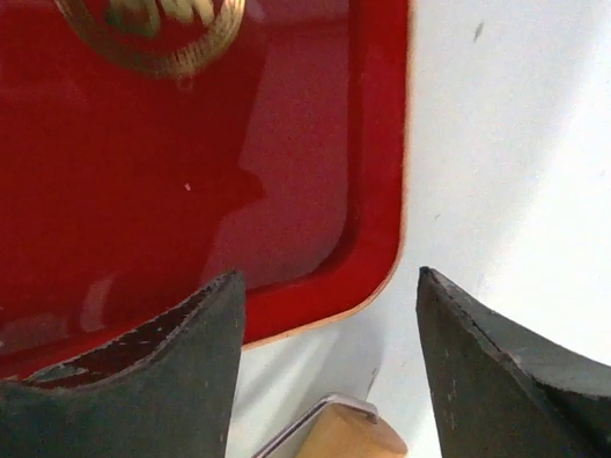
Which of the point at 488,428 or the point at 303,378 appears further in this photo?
the point at 303,378

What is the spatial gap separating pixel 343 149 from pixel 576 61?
0.148 m

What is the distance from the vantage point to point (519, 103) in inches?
9.33

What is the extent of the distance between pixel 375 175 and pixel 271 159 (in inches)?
1.78

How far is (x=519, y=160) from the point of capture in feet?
0.819

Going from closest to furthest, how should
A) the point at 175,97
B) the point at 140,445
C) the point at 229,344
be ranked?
1. the point at 140,445
2. the point at 229,344
3. the point at 175,97

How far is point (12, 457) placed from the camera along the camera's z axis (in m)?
0.044

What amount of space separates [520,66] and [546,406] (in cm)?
20.7

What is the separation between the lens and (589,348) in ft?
1.142

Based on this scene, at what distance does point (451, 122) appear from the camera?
0.220 m

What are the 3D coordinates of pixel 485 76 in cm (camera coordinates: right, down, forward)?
(8.2, -6.9, 22.1)

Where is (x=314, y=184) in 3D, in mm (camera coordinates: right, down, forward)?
(4, -17, 195)

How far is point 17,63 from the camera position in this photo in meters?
0.137

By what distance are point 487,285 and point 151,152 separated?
0.627 feet

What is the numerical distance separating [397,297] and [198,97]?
131 millimetres

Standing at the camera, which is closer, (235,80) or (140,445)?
(140,445)

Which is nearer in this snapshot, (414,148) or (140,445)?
(140,445)

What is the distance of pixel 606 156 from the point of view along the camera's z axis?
288 millimetres

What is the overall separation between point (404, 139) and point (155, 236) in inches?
3.95

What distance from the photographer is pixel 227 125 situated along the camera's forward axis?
0.559ft

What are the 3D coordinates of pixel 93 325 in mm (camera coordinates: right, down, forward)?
(-70, 32, 169)

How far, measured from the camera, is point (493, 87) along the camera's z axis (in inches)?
8.89

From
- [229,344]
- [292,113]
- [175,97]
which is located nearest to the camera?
[229,344]
